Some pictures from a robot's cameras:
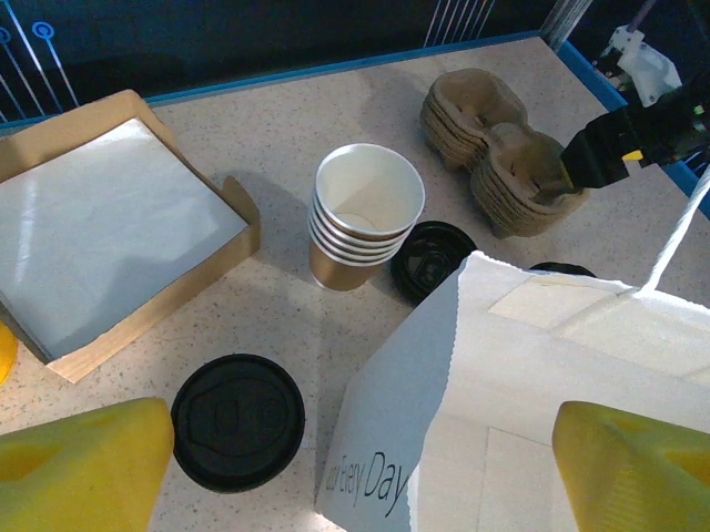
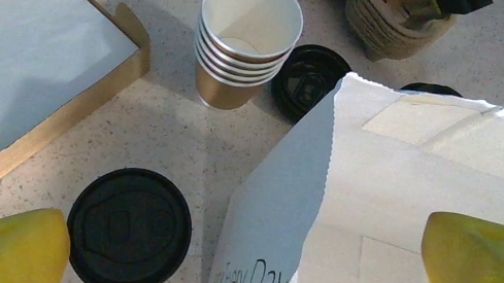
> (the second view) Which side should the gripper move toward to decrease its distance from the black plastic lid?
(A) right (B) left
B
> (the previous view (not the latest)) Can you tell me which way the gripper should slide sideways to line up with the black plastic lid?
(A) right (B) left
B
